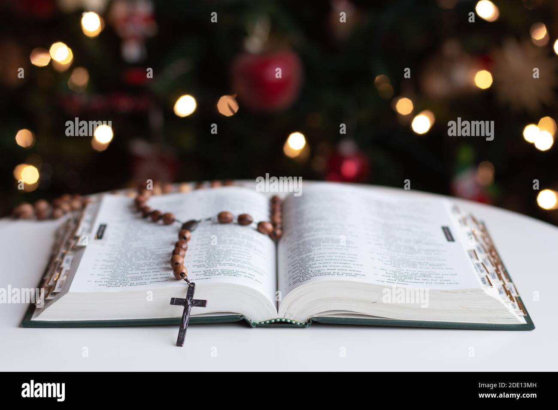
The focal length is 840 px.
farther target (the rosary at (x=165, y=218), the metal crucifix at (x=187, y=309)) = rosary
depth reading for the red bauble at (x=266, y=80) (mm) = 849
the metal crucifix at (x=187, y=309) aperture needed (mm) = 21
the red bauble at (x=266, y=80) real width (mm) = 71
